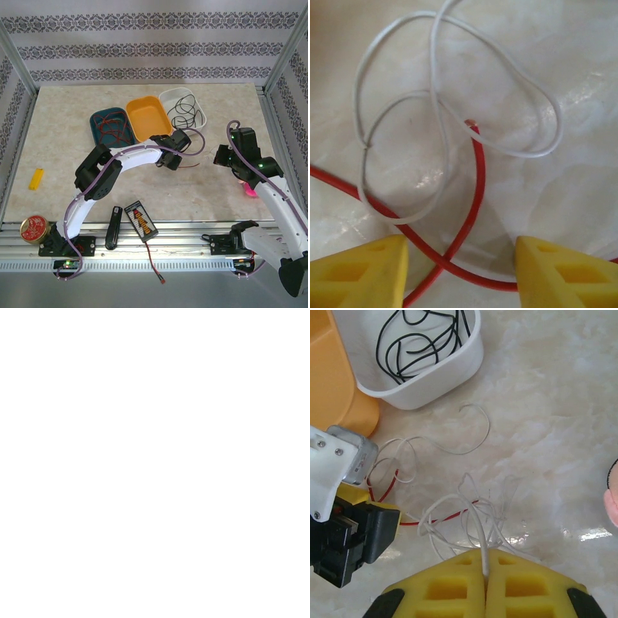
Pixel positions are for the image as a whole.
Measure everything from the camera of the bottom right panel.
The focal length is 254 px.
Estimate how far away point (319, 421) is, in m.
0.365
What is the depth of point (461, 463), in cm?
30.1
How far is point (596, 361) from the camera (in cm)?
29.0
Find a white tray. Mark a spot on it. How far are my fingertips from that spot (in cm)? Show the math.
Where the fingertips would meet: at (483, 562), depth ≈ 9.3 cm
White tray: at (436, 387), depth ≈ 29.6 cm
Forward = object depth - fingertip depth = 29.6 - 9.3 = 20.3 cm
Right of the fingertips ≈ -5.3 cm
Down from the fingertips ≈ -12.9 cm
Total distance = sqrt(forward^2 + right^2 + down^2) = sqrt(20.3^2 + (-5.3)^2 + (-12.9)^2) = 24.6 cm
